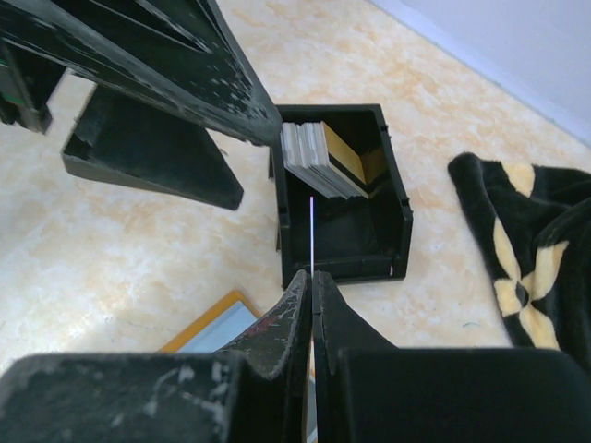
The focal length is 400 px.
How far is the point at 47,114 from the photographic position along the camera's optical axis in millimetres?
168

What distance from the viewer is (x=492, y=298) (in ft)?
1.346

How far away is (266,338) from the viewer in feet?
0.279

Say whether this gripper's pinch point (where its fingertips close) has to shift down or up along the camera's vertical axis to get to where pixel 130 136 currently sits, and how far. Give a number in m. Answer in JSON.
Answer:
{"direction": "up", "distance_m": 0.060}

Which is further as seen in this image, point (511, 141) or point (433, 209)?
point (511, 141)

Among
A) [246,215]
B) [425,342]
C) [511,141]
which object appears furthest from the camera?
[511,141]

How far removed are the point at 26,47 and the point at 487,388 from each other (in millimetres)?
140

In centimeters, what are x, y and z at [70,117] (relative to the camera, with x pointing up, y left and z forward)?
(11.9, 25.7, 47.6)

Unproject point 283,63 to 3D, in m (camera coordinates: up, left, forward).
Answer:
(0.217, 0.016, 0.550)

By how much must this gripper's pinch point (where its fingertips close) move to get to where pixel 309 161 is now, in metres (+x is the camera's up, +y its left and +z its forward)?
(0.079, -0.007, 0.241)

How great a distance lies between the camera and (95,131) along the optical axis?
0.183 m

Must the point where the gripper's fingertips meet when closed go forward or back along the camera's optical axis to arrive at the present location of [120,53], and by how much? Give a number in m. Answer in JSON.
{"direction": "back", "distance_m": 0.035}

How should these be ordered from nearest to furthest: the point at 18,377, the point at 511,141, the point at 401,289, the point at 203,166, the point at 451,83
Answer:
the point at 18,377 < the point at 203,166 < the point at 401,289 < the point at 511,141 < the point at 451,83

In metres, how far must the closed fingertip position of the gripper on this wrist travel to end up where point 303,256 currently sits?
0.238

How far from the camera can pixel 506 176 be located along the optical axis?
0.482m

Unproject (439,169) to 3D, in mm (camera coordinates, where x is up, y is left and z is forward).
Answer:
(65, -180, 487)

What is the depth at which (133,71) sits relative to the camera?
117 mm

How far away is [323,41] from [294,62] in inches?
2.58

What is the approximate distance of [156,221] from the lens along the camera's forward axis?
1.385 feet

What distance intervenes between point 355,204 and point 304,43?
0.889ft

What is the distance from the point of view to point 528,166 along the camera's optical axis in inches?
19.45

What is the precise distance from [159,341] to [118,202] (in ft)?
0.510

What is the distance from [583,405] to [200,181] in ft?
0.581

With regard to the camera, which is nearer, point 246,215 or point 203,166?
point 203,166

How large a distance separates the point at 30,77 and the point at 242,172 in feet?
1.060

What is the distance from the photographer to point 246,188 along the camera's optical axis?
0.449 metres
